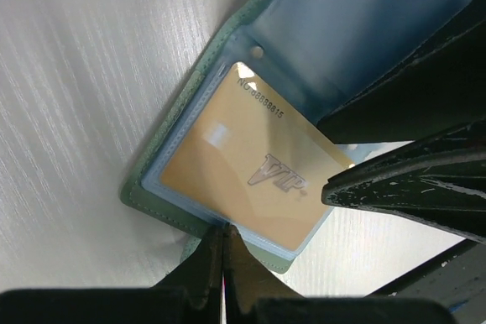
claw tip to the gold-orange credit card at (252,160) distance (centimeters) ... 4
